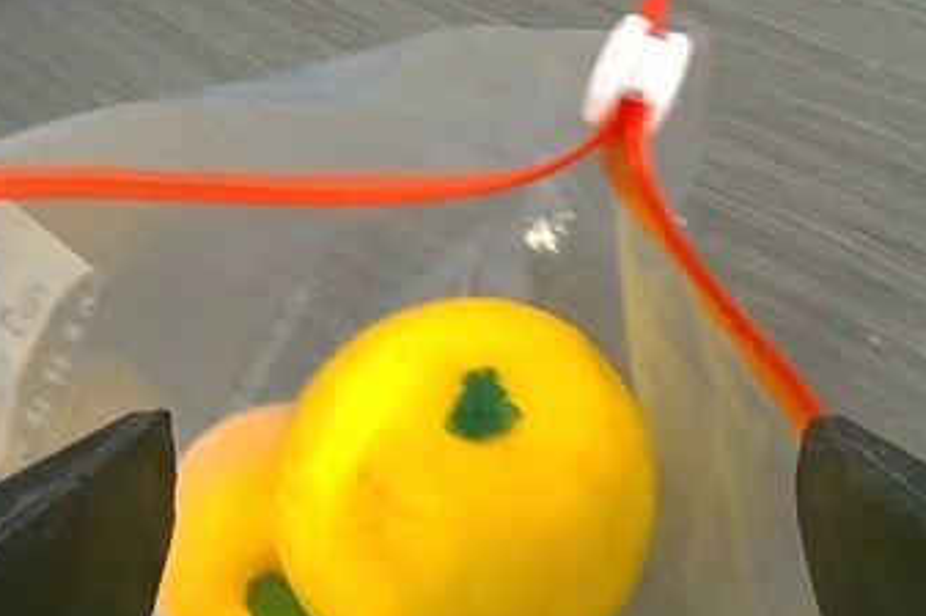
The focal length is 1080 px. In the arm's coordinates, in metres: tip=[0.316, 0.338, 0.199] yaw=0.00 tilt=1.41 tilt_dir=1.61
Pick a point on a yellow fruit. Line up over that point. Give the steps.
Yellow fruit: at (465, 482)
Spot straight below the gripper: (593, 593)
Gap right in the picture ~ -0.020 m
Gap up in the picture ~ 0.018 m
Picture right, in the arm's axes = (cos(yaw), sin(yaw)) = (cos(0.00), sin(0.00)) = (1.000, 0.000)
Picture up, in the arm's axes = (-sin(yaw), cos(yaw)) = (0.000, 1.000)
Move = gap right * picture right + gap up * picture up = -0.020 * (1.000, 0.000) + 0.018 * (0.000, 1.000) = (-0.020, 0.018) m
Target = tip + move = (0.316, 0.338) + (-0.020, 0.018) = (0.296, 0.356) m
Distance to move = sqrt((-0.020)**2 + 0.018**2) = 0.027 m
Lined up before moving (within 0.02 m)? 0.027 >= 0.02, so no
